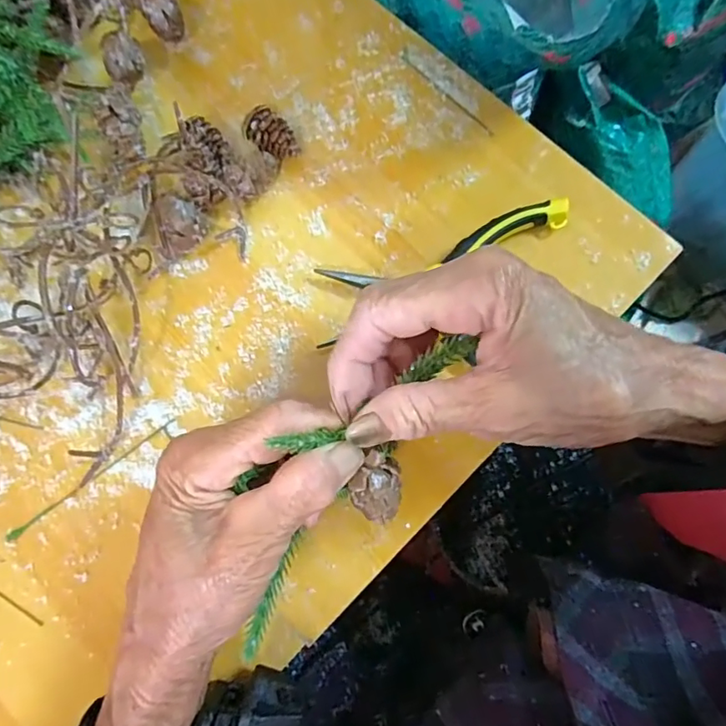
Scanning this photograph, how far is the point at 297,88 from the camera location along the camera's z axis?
0.324 meters

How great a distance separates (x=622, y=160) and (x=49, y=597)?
0.609 meters

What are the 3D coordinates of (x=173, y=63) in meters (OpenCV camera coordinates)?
(-0.120, -0.190, 0.332)

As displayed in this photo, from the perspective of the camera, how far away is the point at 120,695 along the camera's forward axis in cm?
19.5

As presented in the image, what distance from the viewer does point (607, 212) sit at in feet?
0.990

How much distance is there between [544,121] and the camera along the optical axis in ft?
1.866

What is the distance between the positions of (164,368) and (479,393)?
7.31 inches

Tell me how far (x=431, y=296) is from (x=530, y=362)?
0.040 metres

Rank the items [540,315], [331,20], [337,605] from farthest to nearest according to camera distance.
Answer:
[331,20], [337,605], [540,315]

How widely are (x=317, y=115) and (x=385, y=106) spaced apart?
42 mm

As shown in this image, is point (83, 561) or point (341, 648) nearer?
point (83, 561)

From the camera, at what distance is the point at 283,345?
29.0 cm

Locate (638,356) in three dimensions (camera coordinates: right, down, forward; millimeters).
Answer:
(93, -2, 176)

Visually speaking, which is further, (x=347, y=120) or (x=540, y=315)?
(x=347, y=120)

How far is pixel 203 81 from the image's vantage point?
329mm

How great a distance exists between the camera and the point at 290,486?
0.621 feet

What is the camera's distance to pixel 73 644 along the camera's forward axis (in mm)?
261

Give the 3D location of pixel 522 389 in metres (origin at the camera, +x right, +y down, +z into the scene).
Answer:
(0.053, 0.009, 0.174)

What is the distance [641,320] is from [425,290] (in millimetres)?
760

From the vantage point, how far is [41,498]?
0.276m

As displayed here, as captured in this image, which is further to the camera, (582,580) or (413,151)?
(413,151)

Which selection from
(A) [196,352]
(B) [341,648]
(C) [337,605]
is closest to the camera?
(C) [337,605]

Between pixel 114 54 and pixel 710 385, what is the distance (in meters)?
0.336
